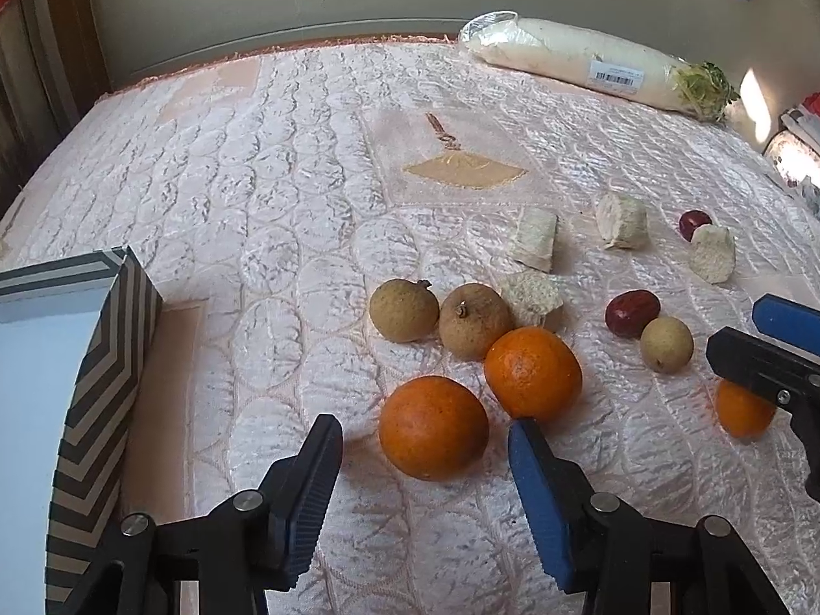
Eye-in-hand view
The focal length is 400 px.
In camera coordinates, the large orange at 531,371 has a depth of 118 millimetres.
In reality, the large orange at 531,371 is 29 millimetres wide.
